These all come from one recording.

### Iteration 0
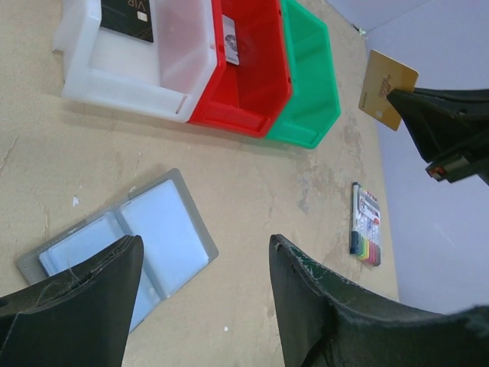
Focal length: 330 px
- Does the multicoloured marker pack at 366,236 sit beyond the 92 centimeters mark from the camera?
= no
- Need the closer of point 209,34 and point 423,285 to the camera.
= point 209,34
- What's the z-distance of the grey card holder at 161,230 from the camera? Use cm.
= 30.0
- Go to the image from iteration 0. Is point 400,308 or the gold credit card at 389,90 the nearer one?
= point 400,308

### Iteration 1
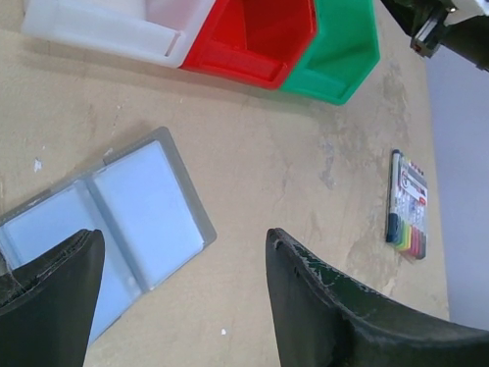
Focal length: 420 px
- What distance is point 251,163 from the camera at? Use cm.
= 41.7
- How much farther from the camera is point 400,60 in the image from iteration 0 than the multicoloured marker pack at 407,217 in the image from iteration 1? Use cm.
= 18.5
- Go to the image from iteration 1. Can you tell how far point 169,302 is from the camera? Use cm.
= 33.0
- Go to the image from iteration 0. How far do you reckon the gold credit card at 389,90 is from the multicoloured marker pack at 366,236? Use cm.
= 36.0
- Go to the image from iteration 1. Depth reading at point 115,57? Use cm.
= 31.3
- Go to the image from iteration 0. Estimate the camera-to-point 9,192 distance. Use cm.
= 22.6
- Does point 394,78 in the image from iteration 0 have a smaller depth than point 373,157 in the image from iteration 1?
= yes
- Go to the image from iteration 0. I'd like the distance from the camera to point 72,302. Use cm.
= 7.5
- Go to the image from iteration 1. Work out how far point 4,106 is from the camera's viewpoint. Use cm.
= 25.0
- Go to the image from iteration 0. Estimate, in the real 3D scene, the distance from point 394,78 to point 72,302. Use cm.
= 34.7
